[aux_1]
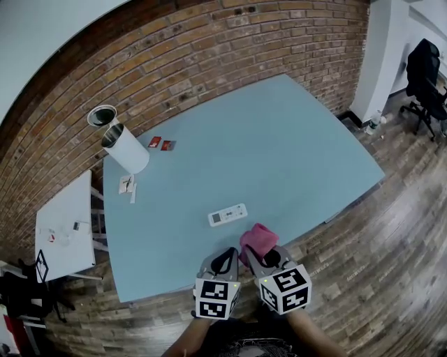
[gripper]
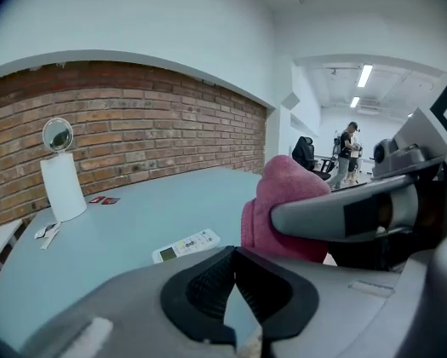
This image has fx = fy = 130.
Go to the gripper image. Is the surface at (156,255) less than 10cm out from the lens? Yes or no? No
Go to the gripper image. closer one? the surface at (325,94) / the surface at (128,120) The surface at (128,120)
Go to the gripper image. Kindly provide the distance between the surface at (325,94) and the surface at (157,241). About 574.4cm
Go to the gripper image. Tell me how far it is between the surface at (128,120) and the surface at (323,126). About 573.9cm
